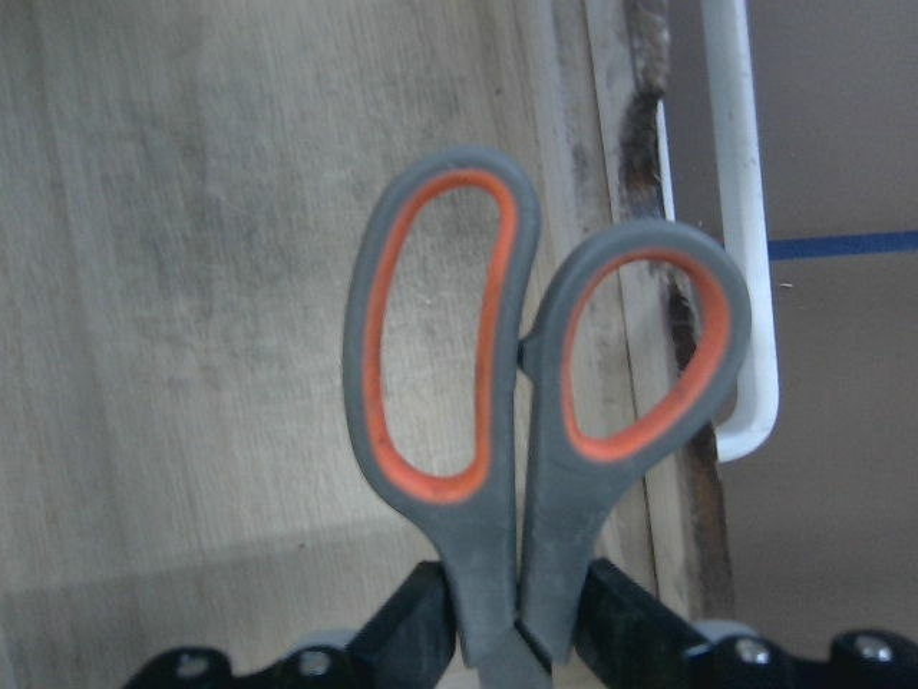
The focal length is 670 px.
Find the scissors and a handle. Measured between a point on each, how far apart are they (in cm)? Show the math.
Scissors: pixel (514, 620), depth ≈ 14.9 cm
Handle: pixel (464, 510), depth ≈ 14.2 cm
Gap across the image ≈ 2.9 cm
Depth gap = 14.9 - 14.2 = 0.7 cm
Straight-line distance = sqrt(gap across the image^2 + depth gap^2) = sqrt(2.9^2 + 0.7^2) = 3.0 cm
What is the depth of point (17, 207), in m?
0.214
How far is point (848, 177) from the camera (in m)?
0.327
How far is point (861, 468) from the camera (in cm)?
34.6
